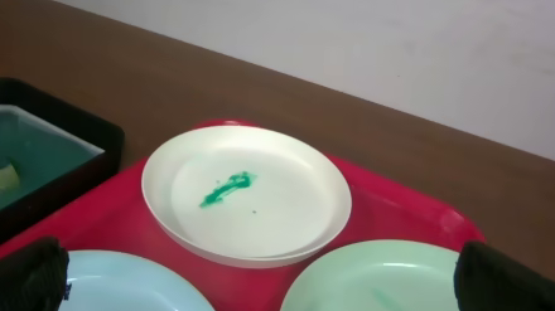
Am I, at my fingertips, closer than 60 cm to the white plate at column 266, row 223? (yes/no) Yes.
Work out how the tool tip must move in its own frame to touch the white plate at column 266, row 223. 0.6 cm right, 16.7 cm down and 21.1 cm forward.
